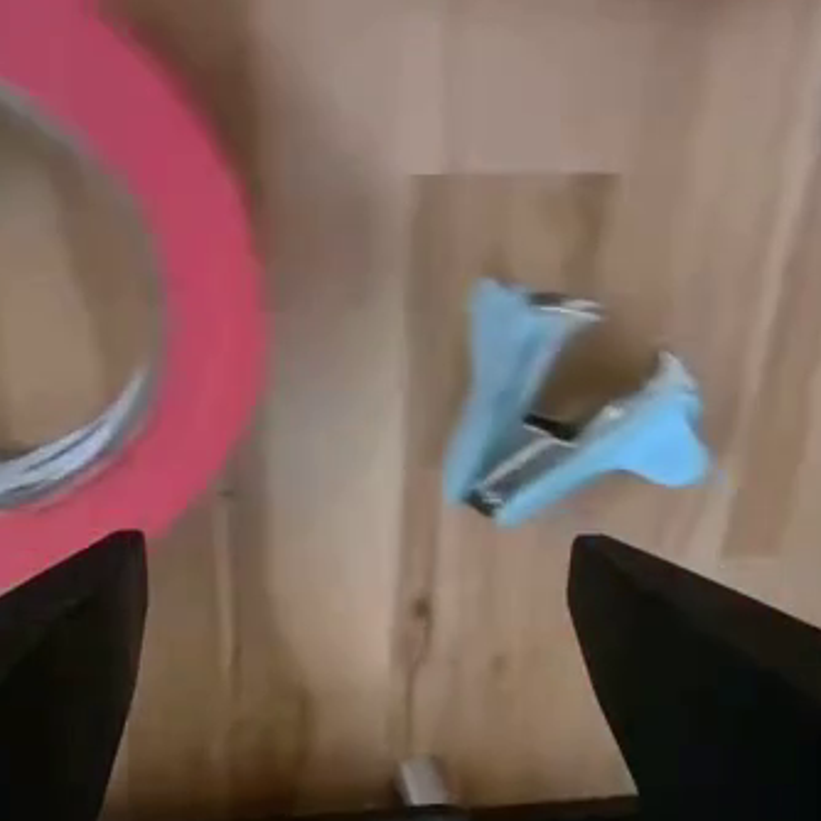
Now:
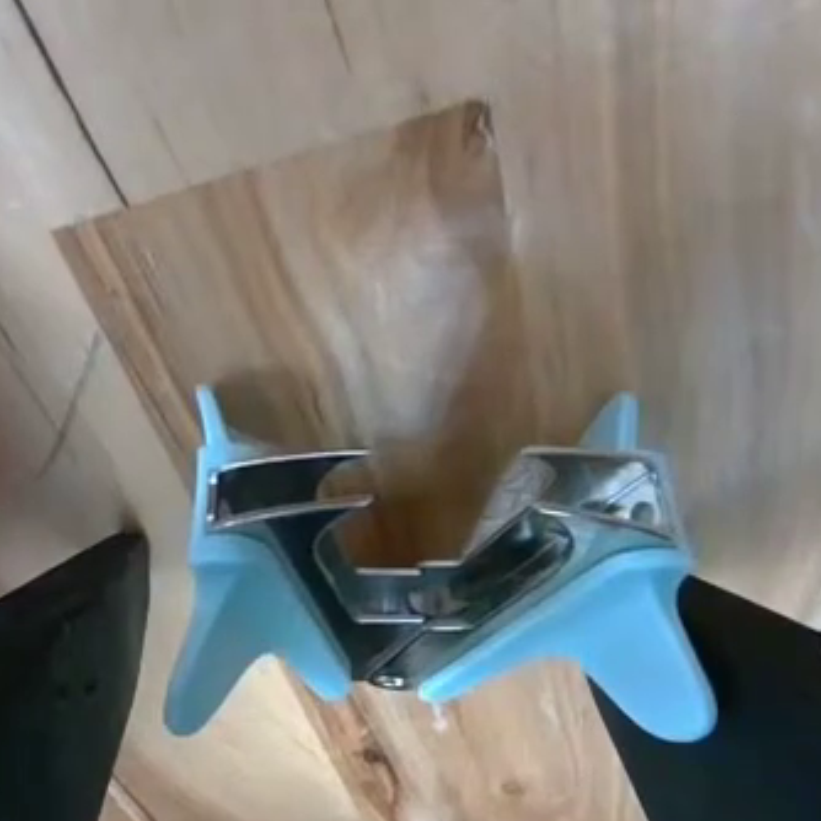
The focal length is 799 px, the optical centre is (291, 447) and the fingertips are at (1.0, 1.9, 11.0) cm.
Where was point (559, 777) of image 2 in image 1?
[529, 658]
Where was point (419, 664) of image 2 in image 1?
[524, 477]
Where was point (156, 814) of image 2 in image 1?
[243, 648]
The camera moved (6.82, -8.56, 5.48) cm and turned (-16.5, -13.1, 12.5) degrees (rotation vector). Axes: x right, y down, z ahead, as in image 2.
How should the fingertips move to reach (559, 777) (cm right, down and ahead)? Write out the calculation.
Same point in image 1: (529, 658)
Lens distortion: small
With the camera's turn undone = (529, 658) rotated by (16.5, 13.1, -12.5) degrees = (756, 352)
Parallax in y = 352 - 777 = -425 px
Pixels from centre = 352 - 447 = -95 px
Depth = (focal length * move down - pixels from centre * move ahead) / parallax = (799 * (-8.56) - (-95) * 5.48) / (-425) = (-6839.44 - (-520.6)) / (-425) = -6318.84 / (-425) = 14.9 cm
Right of the camera = (x - centre x) * depth / focal length = (559 - 291) * 14.9 / 799 = 5.0 cm
Down from the camera = (y - centre y) * depth / focal length = (777 - 447) * 14.9 / 799 = 6.2 cm
Offset = (right, down, depth) - fingertips = (5.0, 6.2, 14.9) - (1.0, 1.9, 11.0) = (4.0, 4.3, 3.9) cm
Is that point where the fingertips would close? no
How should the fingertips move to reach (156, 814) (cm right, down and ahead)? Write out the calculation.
Same point in image 1: (243, 648)
Lens distortion: small
With the camera's turn undone = (243, 648) rotated by (16.5, 13.1, -12.5) degrees = (445, 401)
Parallax in y = 401 - 814 = -413 px
Pixels from centre = 401 - 447 = -46 px
Depth = (focal length * move down - pixels from centre * move ahead) / parallax = (799 * (-8.56) - (-46) * 5.48) / (-413) = (-6839.44 - (-252.08)) / (-413) = -6587.36 / (-413) = 16.0 cm
Right of the camera = (x - centre x) * depth / focal length = (156 - 291) * 16.0 / 799 = -2.7 cm
Down from the camera = (y - centre y) * depth / focal length = (814 - 447) * 16.0 / 799 = 7.3 cm
Offset = (right, down, depth) - fingertips = (-2.7, 7.3, 16.0) - (1.0, 1.9, 11.0) = (-3.7, 5.4, 5.0) cm
Is that point where the fingertips would close? no
